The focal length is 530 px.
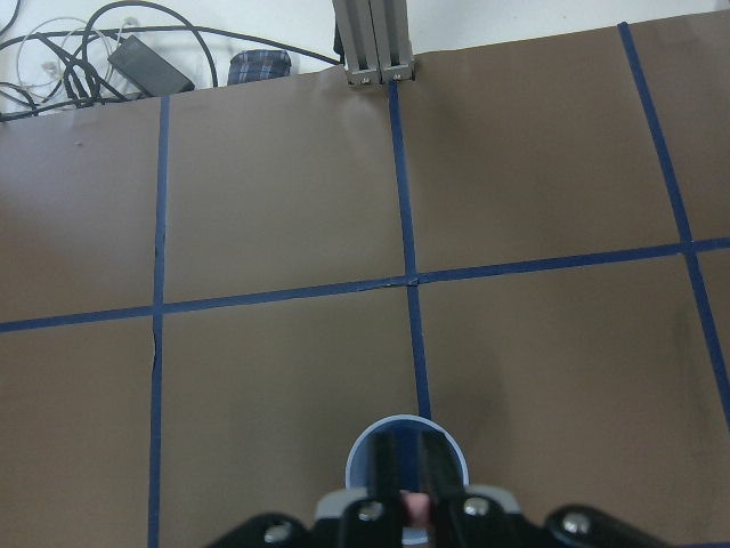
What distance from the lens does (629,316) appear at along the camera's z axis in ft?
1.482

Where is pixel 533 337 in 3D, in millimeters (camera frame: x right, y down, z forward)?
(140, 58, 456)

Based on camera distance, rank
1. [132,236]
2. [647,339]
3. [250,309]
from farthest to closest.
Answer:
1. [132,236]
2. [250,309]
3. [647,339]

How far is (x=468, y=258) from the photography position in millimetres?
483

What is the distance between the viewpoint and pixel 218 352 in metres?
0.486

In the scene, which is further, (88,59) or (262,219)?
(88,59)

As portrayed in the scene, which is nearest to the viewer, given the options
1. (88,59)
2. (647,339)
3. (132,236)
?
(647,339)

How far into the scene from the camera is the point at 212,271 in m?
0.510

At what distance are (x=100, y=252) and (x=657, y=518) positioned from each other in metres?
0.552

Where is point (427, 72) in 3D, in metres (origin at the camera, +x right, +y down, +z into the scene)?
(0.057, -0.204, 0.542)

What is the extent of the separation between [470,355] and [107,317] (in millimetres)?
347

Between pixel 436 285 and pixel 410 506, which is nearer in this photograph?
pixel 410 506

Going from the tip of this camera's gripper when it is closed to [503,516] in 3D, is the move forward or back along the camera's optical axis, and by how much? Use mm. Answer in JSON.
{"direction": "back", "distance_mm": 49}

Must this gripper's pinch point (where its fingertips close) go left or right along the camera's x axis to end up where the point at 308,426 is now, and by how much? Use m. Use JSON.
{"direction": "left", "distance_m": 0.066}

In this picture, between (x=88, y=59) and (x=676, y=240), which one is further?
(x=88, y=59)

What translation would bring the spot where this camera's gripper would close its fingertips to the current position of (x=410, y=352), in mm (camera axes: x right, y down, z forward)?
(23, 12, 306)

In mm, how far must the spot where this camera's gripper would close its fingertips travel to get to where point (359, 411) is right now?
304

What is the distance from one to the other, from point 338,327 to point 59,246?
0.305 meters

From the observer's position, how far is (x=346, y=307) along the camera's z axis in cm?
48.3

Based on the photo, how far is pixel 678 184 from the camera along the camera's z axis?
0.477 meters

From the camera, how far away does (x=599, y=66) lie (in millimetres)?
520

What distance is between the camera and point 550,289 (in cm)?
46.6

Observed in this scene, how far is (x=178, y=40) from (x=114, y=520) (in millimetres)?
550

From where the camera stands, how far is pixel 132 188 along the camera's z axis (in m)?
0.547

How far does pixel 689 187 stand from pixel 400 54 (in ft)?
0.959

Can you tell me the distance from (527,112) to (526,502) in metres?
0.355

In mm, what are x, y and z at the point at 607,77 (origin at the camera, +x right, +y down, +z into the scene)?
(231, -190, 516)
